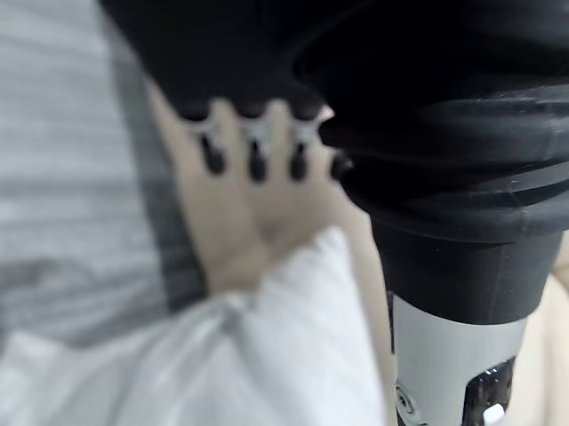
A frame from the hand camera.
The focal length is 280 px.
**What's the depth of the spot at pixel x=235, y=12 in this frame?**
2.6 inches.

**Which object, the spot at pixel x=210, y=23 or the spot at pixel x=505, y=353, has more distance to the camera?**
The spot at pixel x=505, y=353.

**distance from camera to the spot at pixel x=330, y=106?**
3.0 inches.

**depth from camera for the spot at pixel x=474, y=278**
3.1 inches.

